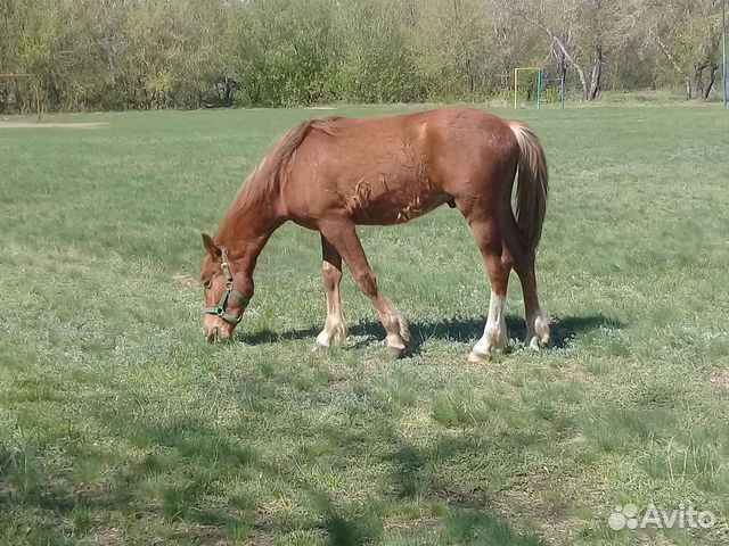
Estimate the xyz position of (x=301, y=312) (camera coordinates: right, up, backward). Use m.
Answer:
(-0.58, -0.36, -7.82)

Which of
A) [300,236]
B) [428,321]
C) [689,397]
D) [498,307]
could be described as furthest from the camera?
[300,236]

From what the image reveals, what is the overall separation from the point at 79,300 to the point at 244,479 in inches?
182

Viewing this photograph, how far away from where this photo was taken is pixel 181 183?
1780 cm

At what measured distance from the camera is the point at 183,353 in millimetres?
6398

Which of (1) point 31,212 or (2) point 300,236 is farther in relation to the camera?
(1) point 31,212

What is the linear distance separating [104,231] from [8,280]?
123 inches

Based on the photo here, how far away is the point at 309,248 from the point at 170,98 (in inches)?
2291

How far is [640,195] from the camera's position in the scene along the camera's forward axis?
14.9m

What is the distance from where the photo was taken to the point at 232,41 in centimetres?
6950

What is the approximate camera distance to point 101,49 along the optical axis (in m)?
64.8

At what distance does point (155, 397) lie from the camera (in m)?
5.45

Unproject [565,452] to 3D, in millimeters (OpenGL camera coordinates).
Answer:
(1056, -942, -4445)

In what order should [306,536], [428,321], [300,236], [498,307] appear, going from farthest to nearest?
[300,236]
[428,321]
[498,307]
[306,536]

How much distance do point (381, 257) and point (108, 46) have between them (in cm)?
6058

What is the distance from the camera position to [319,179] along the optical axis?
20.5ft

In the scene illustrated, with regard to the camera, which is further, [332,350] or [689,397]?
[332,350]

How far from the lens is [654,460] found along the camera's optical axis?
4207mm

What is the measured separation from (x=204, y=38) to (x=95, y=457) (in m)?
66.4

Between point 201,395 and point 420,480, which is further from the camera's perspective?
point 201,395

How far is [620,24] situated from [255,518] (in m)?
65.8

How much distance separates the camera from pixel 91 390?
221 inches

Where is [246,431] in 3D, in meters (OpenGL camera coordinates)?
(-0.67, -0.91, -4.84)
